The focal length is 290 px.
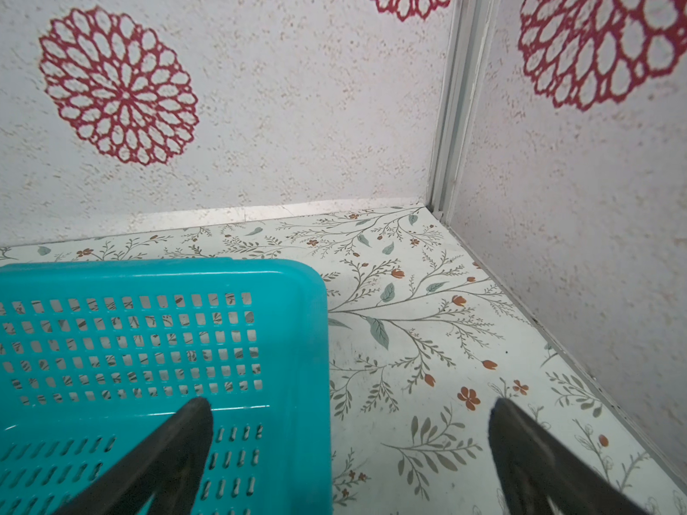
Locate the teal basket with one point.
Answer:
(120, 272)

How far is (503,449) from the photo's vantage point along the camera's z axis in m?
0.09

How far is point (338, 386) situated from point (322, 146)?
13.63 inches

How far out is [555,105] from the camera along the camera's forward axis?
1.000ft

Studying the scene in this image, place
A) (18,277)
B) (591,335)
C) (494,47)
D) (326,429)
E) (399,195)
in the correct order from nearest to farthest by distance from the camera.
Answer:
(326,429) → (18,277) → (591,335) → (494,47) → (399,195)

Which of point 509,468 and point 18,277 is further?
point 18,277

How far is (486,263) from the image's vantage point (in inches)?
17.53

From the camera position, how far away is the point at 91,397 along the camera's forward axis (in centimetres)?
20.6

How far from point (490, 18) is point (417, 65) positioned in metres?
0.10

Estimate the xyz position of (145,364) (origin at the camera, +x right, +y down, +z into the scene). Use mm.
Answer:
(-131, 66, 195)

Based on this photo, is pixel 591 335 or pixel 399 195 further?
pixel 399 195

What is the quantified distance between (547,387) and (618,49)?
0.28 m

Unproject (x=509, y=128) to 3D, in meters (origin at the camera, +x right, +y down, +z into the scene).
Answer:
(0.219, -0.159, 0.371)

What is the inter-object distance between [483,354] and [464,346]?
0.02m

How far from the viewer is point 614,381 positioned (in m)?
0.27

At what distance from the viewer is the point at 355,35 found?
39.6 cm

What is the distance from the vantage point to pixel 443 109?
0.45 m

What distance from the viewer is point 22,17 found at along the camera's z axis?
1.101 ft
